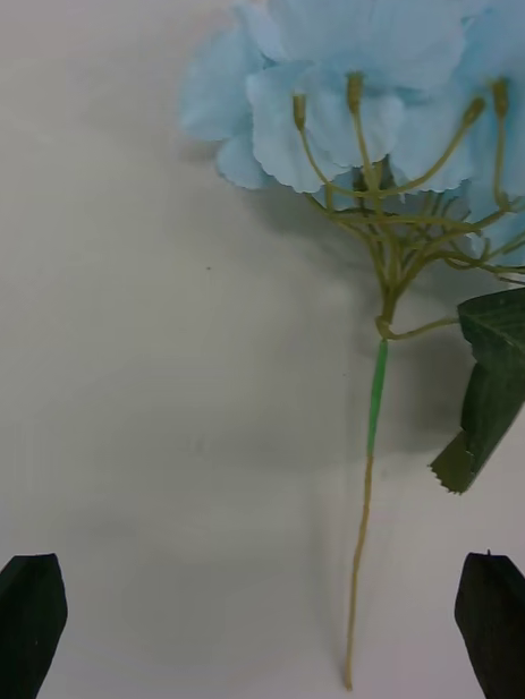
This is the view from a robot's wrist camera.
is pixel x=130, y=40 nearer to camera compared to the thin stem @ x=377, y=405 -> yep
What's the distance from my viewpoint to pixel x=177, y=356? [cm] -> around 16.6 cm
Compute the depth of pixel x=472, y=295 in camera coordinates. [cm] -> around 20.3 cm
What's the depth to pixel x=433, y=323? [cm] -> around 19.8 cm
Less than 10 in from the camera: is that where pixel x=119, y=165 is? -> yep
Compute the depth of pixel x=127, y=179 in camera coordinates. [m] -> around 0.147 m
